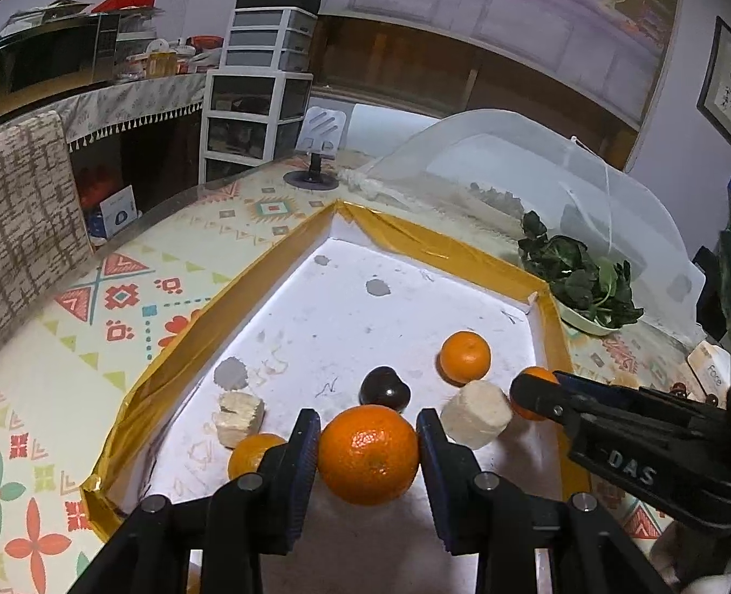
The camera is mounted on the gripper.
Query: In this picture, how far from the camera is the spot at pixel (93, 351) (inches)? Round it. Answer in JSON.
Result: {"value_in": 7}
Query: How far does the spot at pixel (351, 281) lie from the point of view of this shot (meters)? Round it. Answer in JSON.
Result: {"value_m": 0.29}
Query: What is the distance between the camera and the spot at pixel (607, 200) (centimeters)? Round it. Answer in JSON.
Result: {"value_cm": 48}
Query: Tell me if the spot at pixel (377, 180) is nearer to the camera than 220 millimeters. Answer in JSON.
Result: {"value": false}
